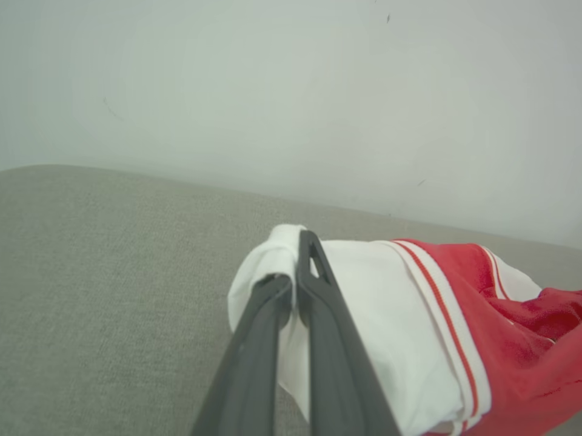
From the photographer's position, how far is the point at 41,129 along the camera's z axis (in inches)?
18.87

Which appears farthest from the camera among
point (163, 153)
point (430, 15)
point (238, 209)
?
point (163, 153)

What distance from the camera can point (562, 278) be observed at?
417 millimetres

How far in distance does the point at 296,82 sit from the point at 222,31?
0.414 ft

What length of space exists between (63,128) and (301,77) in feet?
1.322

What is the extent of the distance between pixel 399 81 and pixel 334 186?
0.211m

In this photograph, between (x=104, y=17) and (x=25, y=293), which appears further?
(x=104, y=17)

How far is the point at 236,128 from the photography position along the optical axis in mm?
496

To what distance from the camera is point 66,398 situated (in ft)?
0.566

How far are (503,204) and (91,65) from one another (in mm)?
804

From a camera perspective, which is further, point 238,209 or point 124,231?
point 238,209

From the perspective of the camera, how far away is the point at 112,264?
0.828 ft

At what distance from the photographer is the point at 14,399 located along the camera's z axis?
166mm

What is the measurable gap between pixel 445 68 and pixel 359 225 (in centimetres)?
29.1

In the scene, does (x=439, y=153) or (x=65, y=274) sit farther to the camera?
(x=439, y=153)

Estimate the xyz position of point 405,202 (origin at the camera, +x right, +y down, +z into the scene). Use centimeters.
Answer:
(23.3, -3.2, 60.9)

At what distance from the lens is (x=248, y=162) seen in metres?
0.535

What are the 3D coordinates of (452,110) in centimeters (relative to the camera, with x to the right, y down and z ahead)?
(27.3, -18.3, 49.5)

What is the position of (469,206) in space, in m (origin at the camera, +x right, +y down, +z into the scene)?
(0.376, -0.024, 0.624)

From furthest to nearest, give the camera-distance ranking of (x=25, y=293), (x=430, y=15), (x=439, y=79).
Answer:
1. (x=439, y=79)
2. (x=430, y=15)
3. (x=25, y=293)

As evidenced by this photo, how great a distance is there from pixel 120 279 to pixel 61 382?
8.3 centimetres

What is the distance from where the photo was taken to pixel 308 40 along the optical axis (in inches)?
16.56

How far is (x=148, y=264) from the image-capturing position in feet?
0.857
